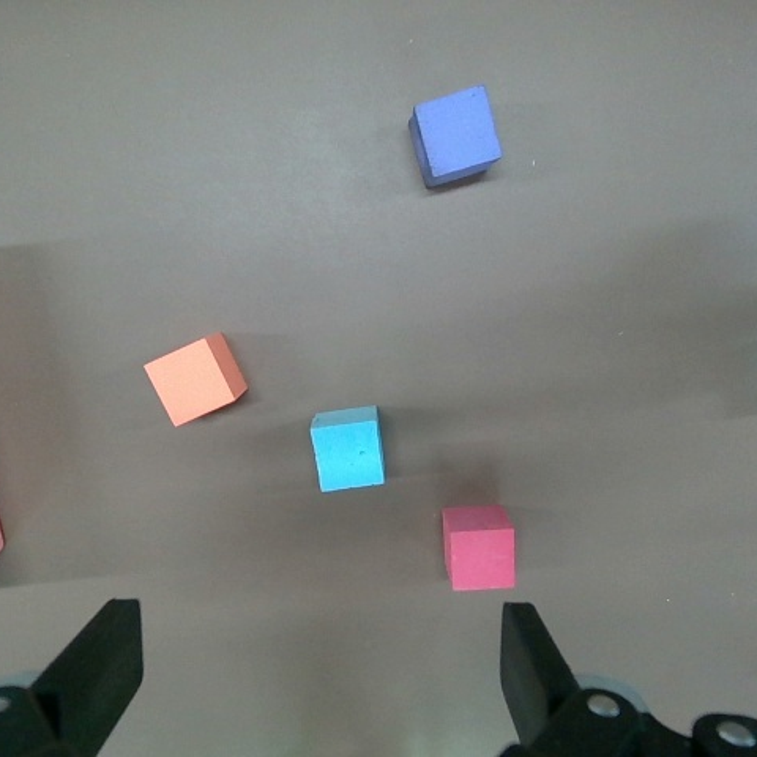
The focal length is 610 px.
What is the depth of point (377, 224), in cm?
56.1
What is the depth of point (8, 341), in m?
0.581
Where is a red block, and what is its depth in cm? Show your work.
Position in the image: (478, 535)
Edges: (476, 507), (482, 589)
Span in the image = sqrt((482 - 476)^2 + (589 - 507)^2) = 82 px
True span: about 7.6 cm
Depth = focal length * true span / span in the image = 610 * 7.6 / 82 = 56.5 cm
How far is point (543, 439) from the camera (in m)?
0.599
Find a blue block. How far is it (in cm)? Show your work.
Position in the image: (454, 134)
Edges: (415, 148), (494, 124)
Span in the image = sqrt((494 - 415)^2 + (148 - 124)^2) = 83 px
True span: about 6.5 cm
Depth = focal length * true span / span in the image = 610 * 6.5 / 83 = 47.8 cm
